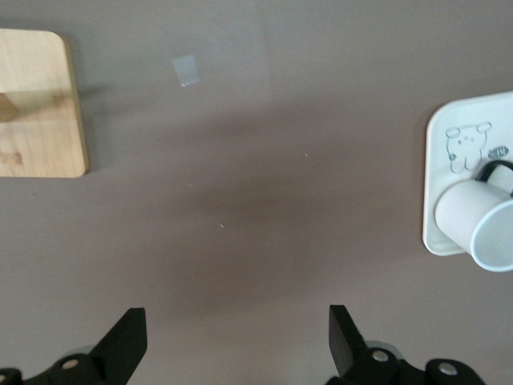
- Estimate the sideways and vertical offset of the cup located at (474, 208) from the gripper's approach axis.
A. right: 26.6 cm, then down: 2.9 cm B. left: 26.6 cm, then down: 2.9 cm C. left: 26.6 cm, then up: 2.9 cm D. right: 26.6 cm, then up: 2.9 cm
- D.
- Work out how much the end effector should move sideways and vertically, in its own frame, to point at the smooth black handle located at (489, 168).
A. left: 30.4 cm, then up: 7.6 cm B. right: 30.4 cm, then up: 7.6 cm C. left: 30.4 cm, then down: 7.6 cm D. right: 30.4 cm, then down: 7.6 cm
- B.
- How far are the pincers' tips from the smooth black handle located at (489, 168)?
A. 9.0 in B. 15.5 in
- B.
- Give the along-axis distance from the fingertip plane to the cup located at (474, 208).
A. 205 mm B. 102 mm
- A.
